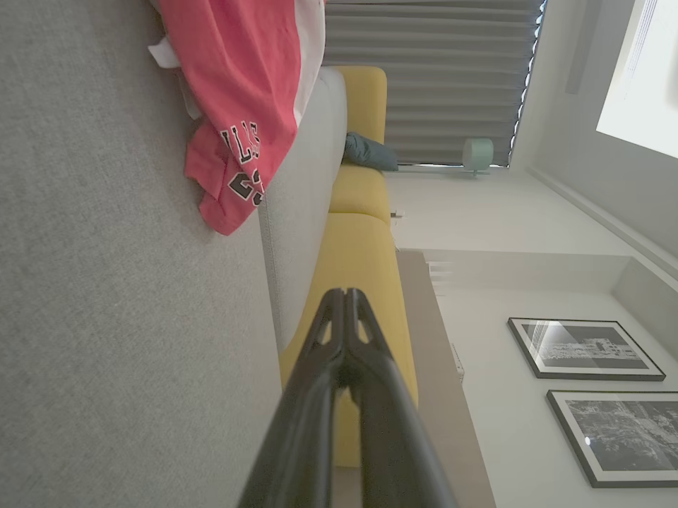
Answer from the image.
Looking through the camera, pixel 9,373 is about 0.123 meters away.
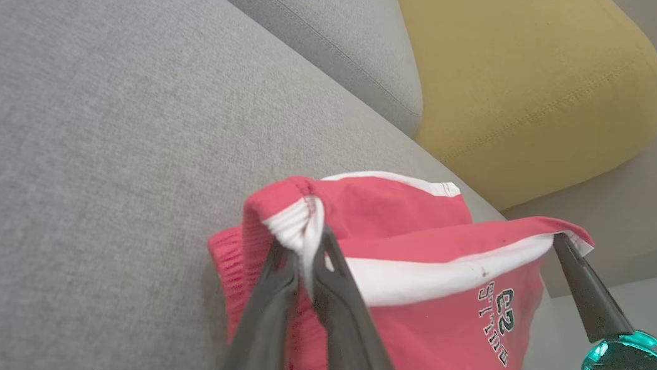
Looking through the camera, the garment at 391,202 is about 0.217 meters away.
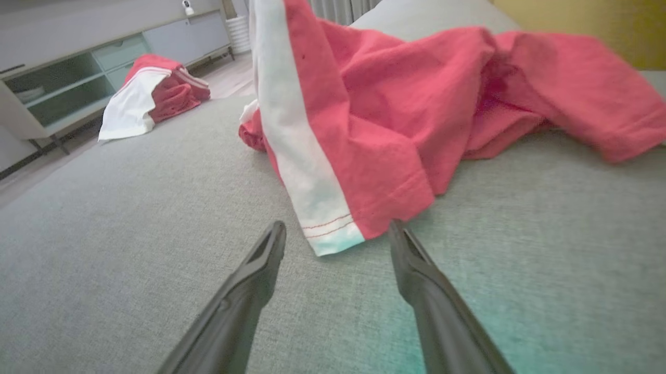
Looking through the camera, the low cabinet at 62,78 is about 1.567 meters away.
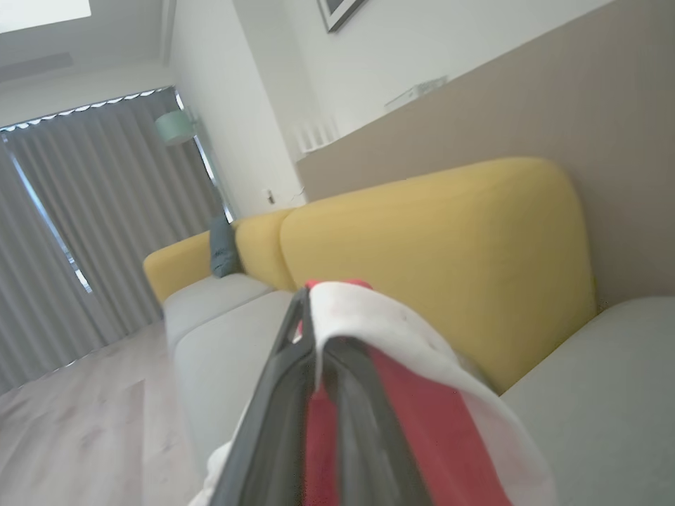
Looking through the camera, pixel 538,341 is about 0.689 meters away.
